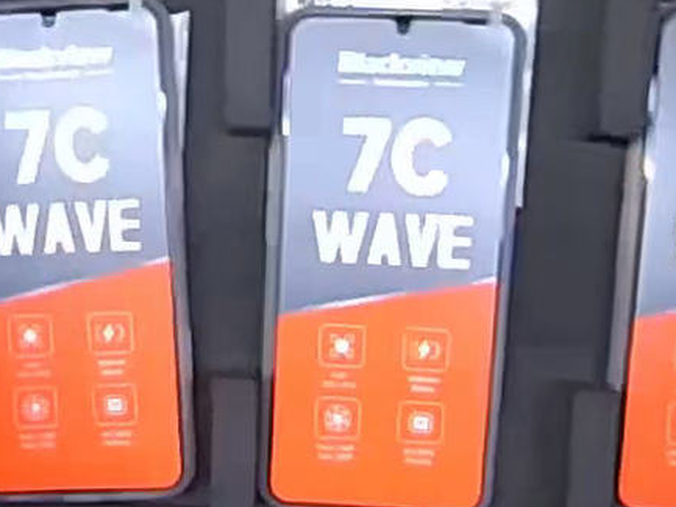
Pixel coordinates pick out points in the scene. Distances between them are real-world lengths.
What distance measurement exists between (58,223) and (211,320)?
6.1 centimetres

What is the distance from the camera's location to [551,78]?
354 mm

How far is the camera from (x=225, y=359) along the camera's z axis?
0.347 m

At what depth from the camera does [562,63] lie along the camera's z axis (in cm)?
35.2

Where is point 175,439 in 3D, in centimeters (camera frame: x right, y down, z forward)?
(-5.5, 6.3, 34.3)

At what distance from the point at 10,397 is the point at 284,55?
0.145m

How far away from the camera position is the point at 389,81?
0.342 meters

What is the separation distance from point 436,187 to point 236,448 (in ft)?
0.350

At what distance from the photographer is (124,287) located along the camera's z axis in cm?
34.1

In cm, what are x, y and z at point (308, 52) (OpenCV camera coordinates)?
(-1.0, -6.4, 34.0)

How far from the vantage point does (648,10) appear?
0.342 metres

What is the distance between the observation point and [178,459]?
1.127 feet

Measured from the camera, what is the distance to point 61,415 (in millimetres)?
341

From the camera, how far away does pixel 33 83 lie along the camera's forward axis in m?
0.336

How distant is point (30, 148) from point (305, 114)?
91 millimetres

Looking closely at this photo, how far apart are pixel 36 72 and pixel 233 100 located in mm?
65

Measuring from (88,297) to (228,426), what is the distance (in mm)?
64

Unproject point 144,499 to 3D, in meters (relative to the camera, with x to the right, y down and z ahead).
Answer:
(-0.065, 0.084, 0.342)
